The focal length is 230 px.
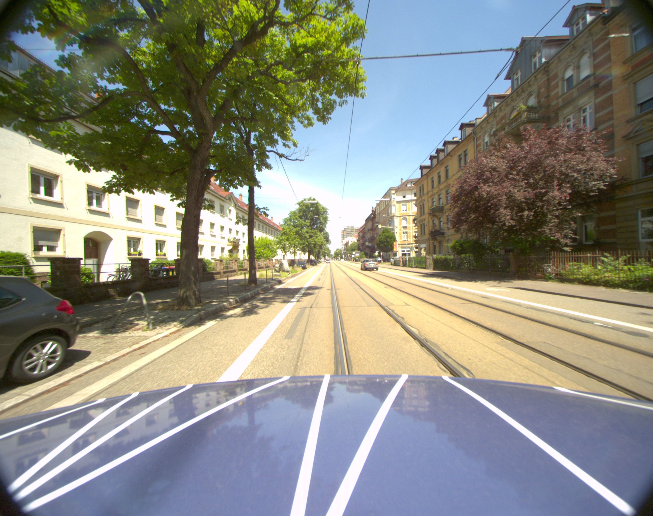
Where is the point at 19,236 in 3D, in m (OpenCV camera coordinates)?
(-14.77, -1.14, 10.97)

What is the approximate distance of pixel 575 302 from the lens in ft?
25.5

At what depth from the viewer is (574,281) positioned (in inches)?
413

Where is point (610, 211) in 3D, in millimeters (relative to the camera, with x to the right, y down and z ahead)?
(17242, -3008, 14008)

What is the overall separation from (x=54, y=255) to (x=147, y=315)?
37.4 ft

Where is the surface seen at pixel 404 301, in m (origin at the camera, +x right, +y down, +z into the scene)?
(2.88, 1.52, 8.55)

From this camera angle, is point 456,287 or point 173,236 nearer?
point 456,287

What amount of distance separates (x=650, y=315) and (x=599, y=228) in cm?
1292

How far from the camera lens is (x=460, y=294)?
32.0 feet

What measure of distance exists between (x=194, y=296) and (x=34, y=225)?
11691 millimetres

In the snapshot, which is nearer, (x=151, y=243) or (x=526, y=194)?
(x=526, y=194)

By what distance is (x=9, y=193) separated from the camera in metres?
10.7

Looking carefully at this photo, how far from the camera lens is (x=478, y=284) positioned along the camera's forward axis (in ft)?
43.8

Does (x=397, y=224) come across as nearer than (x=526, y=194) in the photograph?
No

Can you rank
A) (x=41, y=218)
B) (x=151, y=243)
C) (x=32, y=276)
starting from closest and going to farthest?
(x=32, y=276)
(x=41, y=218)
(x=151, y=243)

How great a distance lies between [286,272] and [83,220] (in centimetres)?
1441

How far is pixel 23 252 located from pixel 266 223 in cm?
4311

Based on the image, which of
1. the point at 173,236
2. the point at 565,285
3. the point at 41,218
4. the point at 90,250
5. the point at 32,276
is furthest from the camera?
the point at 173,236

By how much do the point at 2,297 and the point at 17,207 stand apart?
13511 millimetres

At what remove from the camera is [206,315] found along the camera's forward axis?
6.96 metres

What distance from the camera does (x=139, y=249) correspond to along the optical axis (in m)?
18.0

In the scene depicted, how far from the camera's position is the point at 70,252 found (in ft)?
43.1

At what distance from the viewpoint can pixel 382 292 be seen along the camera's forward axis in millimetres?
10793
